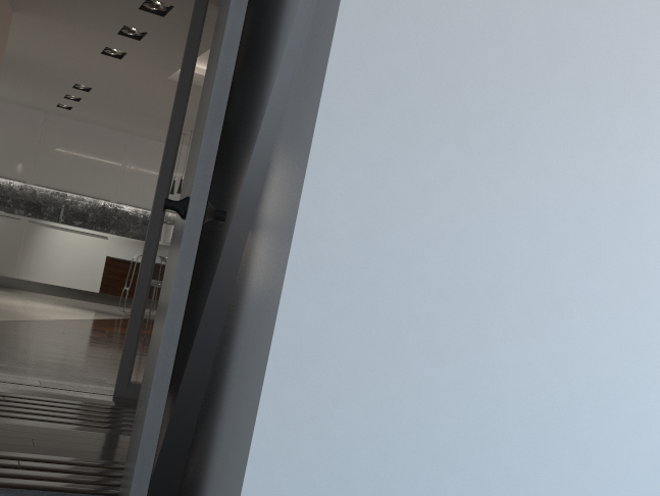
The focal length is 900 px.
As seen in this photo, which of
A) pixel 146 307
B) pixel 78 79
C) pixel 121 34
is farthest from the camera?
pixel 78 79

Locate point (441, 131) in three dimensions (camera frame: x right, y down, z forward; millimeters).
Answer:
(218, -228, 1752)

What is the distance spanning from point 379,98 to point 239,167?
882 millimetres

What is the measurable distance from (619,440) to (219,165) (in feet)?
5.33

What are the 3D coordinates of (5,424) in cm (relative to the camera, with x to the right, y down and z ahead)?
(-138, 76, 397)

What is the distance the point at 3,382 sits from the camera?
504 cm

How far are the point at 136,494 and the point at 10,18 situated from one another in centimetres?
607

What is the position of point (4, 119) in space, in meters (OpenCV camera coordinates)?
(-4.45, -1.75, 12.95)

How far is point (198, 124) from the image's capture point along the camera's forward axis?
9.20 ft

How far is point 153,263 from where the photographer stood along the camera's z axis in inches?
208

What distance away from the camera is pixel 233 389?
2121 mm

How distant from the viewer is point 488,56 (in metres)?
1.77

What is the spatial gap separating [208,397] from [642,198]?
142 centimetres

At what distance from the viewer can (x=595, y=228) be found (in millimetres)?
1824

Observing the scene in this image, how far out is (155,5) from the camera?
21.0 ft

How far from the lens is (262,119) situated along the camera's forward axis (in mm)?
2312

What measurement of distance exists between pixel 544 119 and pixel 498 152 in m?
0.12

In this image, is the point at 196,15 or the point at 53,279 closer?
the point at 196,15

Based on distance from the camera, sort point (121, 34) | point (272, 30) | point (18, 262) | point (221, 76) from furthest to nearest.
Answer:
point (18, 262) > point (121, 34) > point (272, 30) > point (221, 76)

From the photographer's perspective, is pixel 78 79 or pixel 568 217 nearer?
pixel 568 217

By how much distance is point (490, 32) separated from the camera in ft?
5.82

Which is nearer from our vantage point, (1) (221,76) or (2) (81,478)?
(1) (221,76)

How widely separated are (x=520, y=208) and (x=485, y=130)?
0.57 ft
